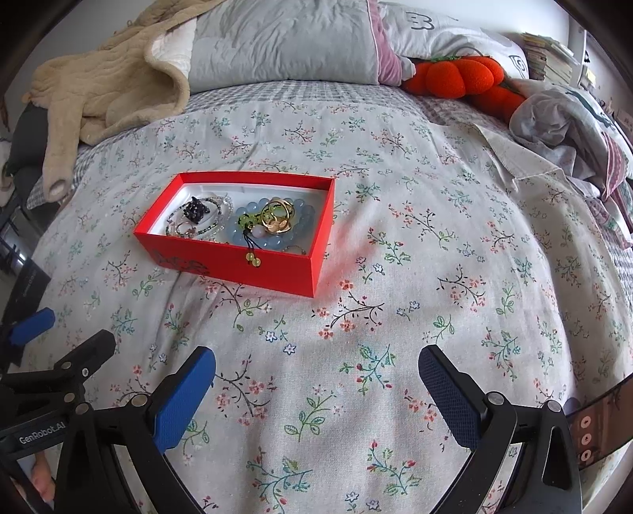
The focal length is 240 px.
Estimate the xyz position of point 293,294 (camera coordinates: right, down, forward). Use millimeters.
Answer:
(-21, 14, 206)

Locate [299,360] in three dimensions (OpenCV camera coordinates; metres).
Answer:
(-0.014, 0.062, 0.178)

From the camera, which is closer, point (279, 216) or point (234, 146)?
point (279, 216)

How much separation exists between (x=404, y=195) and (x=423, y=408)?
0.755 feet

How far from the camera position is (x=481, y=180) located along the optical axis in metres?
0.318

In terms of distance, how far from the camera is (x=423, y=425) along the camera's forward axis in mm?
144

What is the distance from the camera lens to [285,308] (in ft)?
0.640

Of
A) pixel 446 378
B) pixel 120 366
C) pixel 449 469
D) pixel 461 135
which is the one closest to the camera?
pixel 446 378

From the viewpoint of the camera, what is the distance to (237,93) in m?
0.467

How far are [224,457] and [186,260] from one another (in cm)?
16.8

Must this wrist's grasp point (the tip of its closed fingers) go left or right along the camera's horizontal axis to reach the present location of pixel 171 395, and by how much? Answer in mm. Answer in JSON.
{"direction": "left", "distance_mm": 52}

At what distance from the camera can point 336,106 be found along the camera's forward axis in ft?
1.209

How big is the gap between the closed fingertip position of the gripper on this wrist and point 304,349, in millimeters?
58

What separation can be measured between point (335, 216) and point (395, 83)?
0.615 meters

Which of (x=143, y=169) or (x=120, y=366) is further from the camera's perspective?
(x=143, y=169)

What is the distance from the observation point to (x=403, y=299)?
0.204 m

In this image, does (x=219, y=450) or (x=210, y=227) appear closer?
(x=219, y=450)

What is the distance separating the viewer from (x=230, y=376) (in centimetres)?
16.8

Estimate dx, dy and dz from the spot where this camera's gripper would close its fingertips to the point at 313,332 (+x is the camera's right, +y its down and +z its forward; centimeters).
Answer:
(-0.5, 0.6, 6.0)

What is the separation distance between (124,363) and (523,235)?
1.586 ft

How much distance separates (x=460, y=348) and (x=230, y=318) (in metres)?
0.194

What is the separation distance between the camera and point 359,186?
279 mm

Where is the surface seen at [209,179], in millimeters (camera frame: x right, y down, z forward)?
(-114, -105, 226)

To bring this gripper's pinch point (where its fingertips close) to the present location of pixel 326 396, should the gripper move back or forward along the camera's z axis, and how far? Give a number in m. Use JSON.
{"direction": "forward", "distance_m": 0.031}

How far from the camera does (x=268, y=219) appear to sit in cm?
19.2

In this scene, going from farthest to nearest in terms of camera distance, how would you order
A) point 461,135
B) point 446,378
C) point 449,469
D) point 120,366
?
point 461,135 > point 120,366 > point 449,469 > point 446,378

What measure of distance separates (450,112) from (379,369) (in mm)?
621
